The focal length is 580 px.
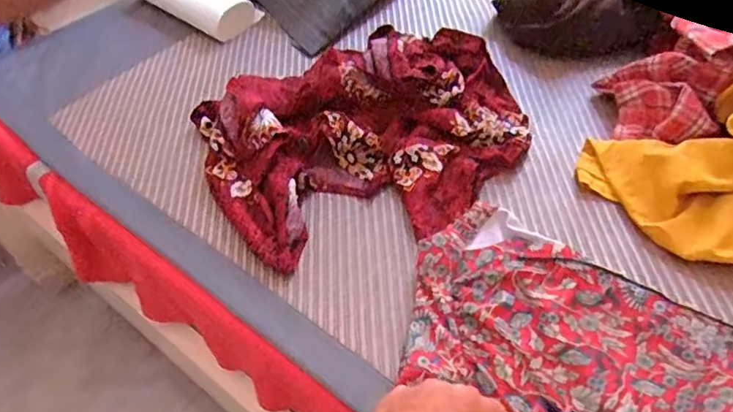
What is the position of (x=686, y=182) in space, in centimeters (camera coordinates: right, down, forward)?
(30.3, -2.2, 54.6)

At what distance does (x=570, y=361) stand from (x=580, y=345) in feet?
0.05

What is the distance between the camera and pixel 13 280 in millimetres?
1037

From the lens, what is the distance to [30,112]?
2.308ft

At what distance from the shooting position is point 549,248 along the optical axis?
1.755 ft

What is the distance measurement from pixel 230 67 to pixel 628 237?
0.56 m

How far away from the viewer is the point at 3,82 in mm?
712

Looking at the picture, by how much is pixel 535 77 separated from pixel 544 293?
1.029 feet

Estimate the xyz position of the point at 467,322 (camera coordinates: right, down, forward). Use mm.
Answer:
(87, 101, 498)

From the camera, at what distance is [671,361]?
1.536 feet

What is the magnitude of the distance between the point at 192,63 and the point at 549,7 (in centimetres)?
47.3

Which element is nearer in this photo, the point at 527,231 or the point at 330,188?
the point at 527,231

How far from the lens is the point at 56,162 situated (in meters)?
0.69

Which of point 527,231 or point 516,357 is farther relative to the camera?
point 527,231

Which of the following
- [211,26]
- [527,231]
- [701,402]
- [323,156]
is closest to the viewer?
[701,402]

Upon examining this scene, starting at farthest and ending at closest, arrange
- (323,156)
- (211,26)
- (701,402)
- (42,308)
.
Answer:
1. (42,308)
2. (211,26)
3. (323,156)
4. (701,402)

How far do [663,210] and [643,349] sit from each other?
147 mm

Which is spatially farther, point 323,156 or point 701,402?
point 323,156

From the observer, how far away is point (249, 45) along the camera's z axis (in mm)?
815

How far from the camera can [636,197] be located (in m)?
0.57

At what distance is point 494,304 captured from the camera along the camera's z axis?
50.4 centimetres

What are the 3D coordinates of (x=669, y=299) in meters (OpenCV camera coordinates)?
(0.263, 0.082, 0.501)

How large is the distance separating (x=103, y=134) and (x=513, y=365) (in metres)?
0.57
